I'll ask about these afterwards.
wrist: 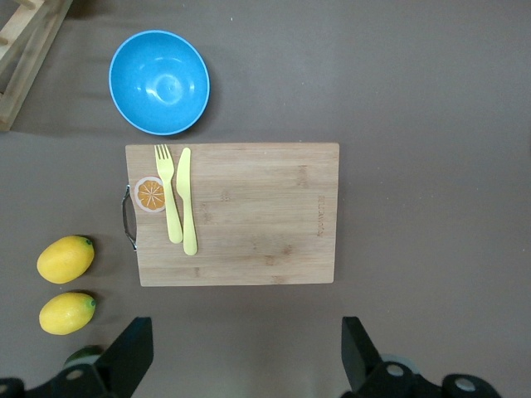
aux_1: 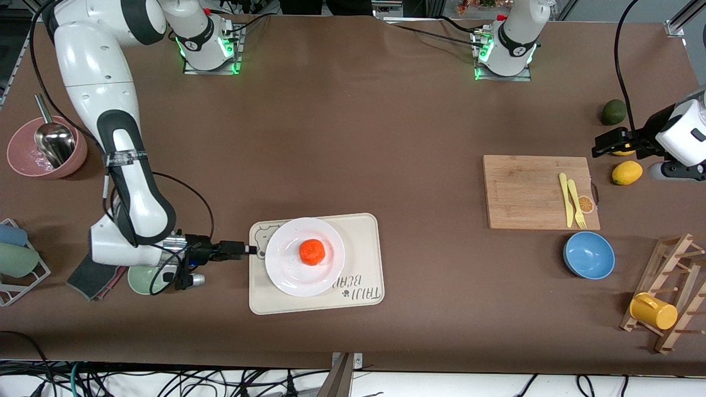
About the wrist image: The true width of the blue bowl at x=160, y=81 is 5.4 in.
